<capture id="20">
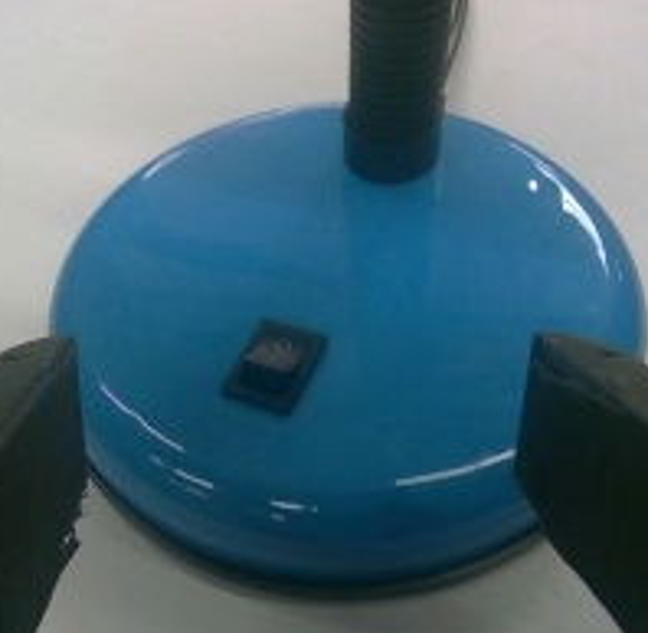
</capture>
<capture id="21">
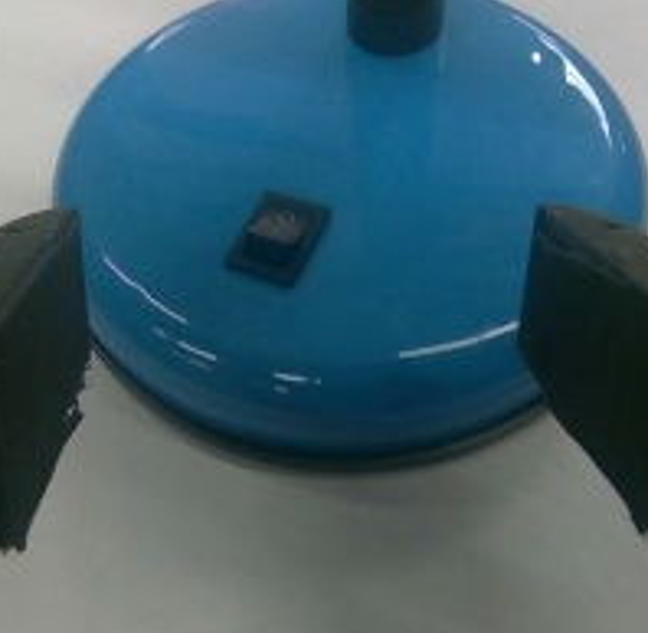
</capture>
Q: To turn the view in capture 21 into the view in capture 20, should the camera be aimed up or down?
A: Up
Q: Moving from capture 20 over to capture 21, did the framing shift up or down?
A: Down
